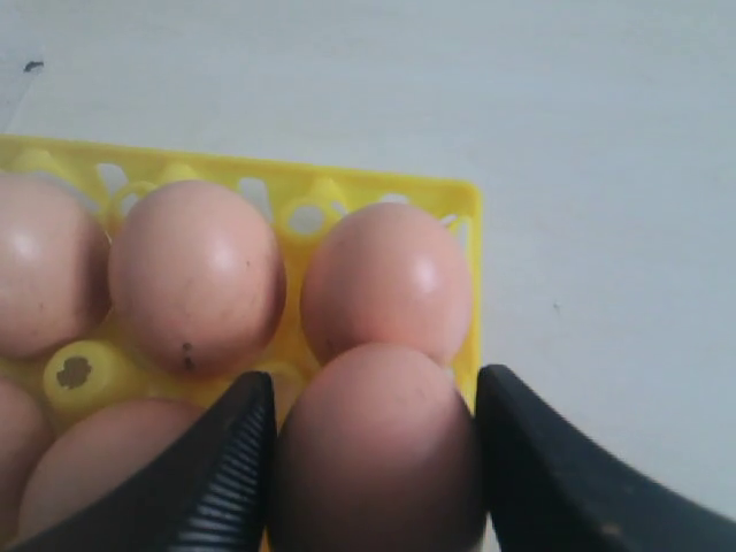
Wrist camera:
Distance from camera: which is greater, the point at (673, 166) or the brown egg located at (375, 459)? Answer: The point at (673, 166)
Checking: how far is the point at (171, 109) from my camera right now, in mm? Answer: Around 235 mm
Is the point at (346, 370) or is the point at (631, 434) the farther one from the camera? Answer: The point at (631, 434)
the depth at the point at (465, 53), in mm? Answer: Around 242 mm
